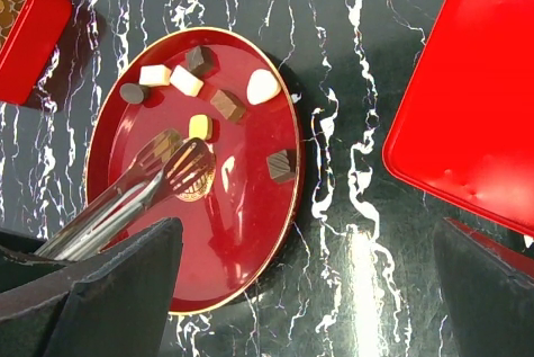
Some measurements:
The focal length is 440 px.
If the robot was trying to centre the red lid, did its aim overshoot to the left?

yes

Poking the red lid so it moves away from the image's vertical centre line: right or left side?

left

